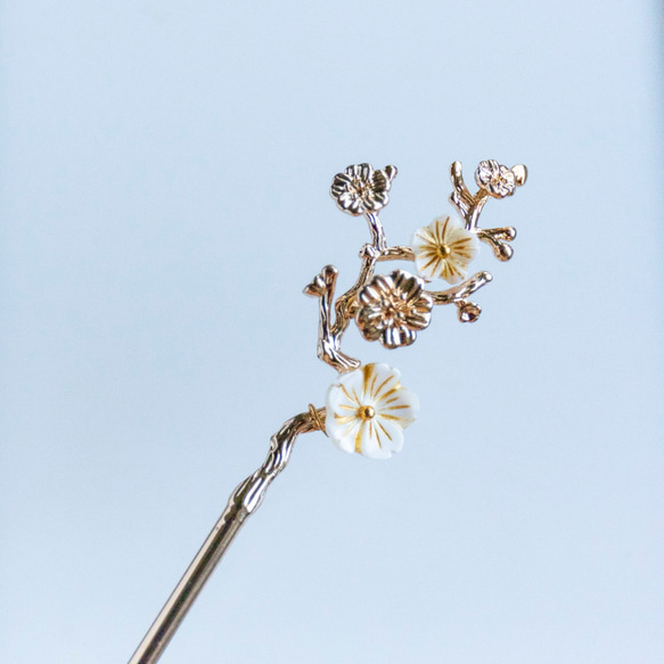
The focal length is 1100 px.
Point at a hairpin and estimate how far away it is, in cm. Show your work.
Location: (376, 317)
Endpoints: (154, 662), (489, 160)
Size in the image = √((489 - 154)² + (662 - 160)²) = 604 px
Real size ≈ 7.8 cm
Depth = focal length · real size / size in the image = 1100 · 7.8 / 604 = 14.2 cm
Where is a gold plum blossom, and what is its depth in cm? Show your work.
Location: (393, 309)
Endpoints: (366, 338), (421, 280)
Size in the image = √((421 - 366)² + (338 - 280)²) = 80 px
Real size ≈ 1.0 cm
Depth = focal length · real size / size in the image = 1100 · 1.0 / 80 = 13.8 cm
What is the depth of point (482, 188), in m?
0.155
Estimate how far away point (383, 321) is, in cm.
13.7
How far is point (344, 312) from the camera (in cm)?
14.8
